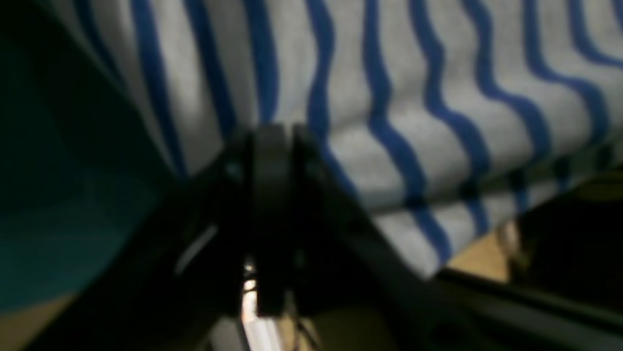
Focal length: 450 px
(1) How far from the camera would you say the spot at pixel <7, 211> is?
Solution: 145 mm
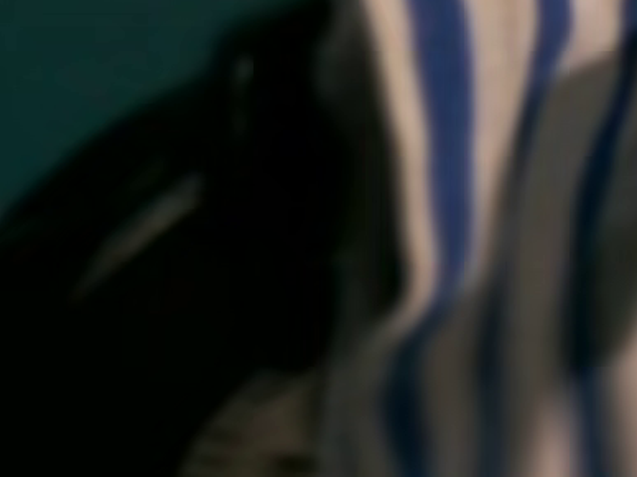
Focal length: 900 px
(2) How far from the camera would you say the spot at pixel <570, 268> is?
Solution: 108 mm
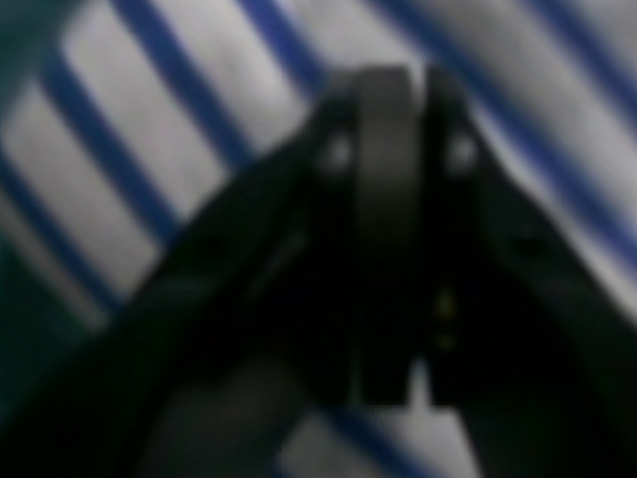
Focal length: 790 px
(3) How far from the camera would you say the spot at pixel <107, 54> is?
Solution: 187 mm
